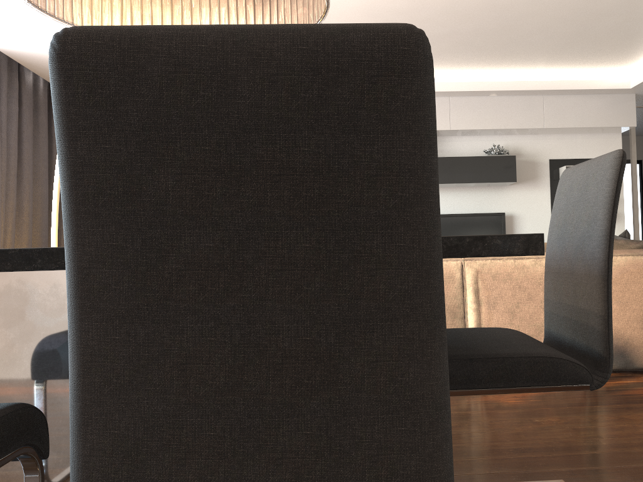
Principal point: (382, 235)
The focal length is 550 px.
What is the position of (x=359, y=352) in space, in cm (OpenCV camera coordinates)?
(-2, 12, 57)

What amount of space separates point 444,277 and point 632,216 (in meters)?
5.19

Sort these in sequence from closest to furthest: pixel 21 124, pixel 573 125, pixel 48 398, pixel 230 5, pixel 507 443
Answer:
pixel 48 398
pixel 230 5
pixel 507 443
pixel 21 124
pixel 573 125

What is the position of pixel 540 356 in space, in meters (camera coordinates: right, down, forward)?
(0.37, 0.28, 1.27)

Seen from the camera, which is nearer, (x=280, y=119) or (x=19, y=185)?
(x=280, y=119)

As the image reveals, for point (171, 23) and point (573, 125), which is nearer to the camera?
point (171, 23)

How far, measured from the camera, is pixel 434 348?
1.91 feet

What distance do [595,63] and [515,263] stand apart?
397cm

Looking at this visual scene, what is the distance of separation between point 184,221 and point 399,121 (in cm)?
23

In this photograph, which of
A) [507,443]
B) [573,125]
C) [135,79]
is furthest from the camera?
[573,125]

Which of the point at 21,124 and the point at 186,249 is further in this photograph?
the point at 21,124

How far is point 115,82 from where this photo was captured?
0.52m

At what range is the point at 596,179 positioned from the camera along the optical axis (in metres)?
1.38

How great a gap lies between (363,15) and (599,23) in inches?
84.3

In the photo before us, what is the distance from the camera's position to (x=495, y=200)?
275 inches

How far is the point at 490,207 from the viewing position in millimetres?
6971

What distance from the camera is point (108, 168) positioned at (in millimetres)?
538

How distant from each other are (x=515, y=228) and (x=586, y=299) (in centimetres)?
575

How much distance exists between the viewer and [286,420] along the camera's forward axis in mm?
567

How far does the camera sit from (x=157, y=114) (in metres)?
0.53

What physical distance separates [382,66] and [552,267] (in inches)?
47.3

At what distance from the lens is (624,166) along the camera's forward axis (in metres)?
1.32

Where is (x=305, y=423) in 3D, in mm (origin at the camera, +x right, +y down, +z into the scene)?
(-79, 193, 569)
